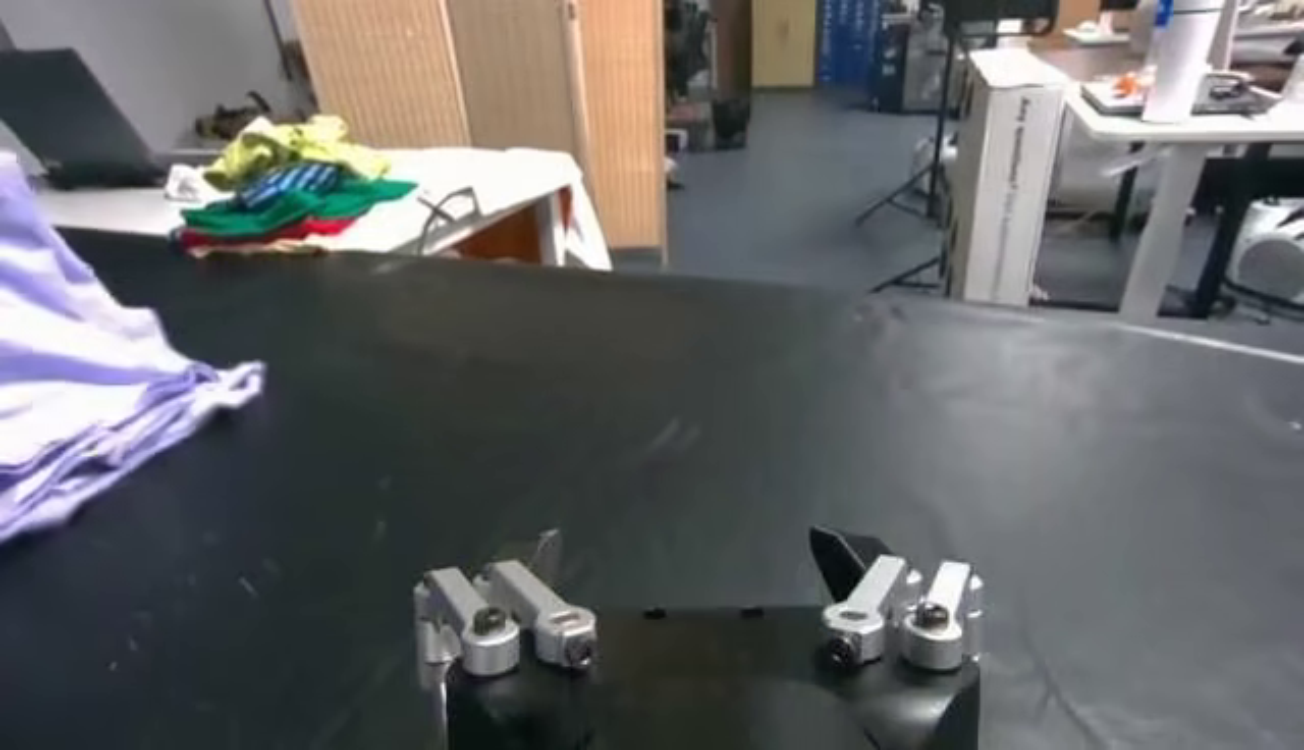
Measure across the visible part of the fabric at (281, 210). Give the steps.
Real size ≈ 31.5 cm
Edges: (191, 227), (413, 186)
Apparent size = √((413 - 191)² + (227 - 186)²) = 226 px
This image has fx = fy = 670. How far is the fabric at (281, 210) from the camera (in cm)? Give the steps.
Distance = focal length · real size / apparent size = 670 · 31.5 / 226 = 93.4 cm
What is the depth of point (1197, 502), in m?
0.36
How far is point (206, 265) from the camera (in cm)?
86.8
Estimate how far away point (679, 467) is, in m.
0.42
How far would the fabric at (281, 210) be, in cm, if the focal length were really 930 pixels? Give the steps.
Distance = focal length · real size / apparent size = 930 · 31.5 / 226 = 129.6 cm
